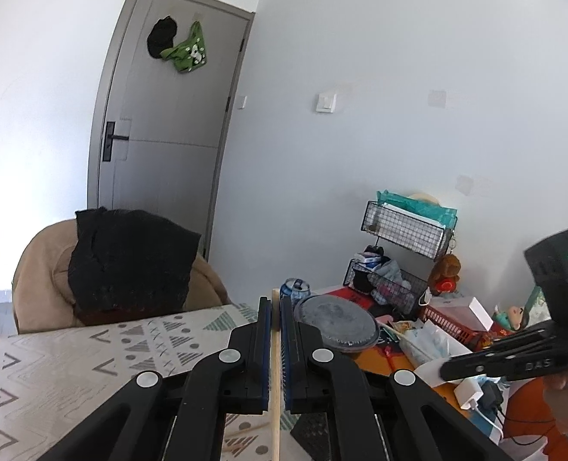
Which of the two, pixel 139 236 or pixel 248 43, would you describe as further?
pixel 248 43

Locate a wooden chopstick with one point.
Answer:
[275,414]

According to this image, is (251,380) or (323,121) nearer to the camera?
(251,380)

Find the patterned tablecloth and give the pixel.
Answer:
[58, 371]

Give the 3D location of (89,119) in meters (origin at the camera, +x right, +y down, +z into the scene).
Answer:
(-1.068, -0.631, 1.079)

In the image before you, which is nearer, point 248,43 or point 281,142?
point 281,142

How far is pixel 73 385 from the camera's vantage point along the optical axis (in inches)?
9.92

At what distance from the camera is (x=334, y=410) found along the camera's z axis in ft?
0.182

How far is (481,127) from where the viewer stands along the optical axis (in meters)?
0.598

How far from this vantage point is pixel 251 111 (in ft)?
4.826

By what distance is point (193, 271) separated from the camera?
58.6 centimetres

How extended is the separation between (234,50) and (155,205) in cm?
117.0

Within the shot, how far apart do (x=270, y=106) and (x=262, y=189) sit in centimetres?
46.5

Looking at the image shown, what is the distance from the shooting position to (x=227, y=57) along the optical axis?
1.451 metres

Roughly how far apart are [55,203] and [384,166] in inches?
66.35

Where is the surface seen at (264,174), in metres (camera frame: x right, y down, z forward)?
(-0.101, -0.298, 1.396)

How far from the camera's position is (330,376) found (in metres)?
0.069

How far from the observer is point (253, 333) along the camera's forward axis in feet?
0.306

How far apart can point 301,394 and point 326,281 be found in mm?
1074
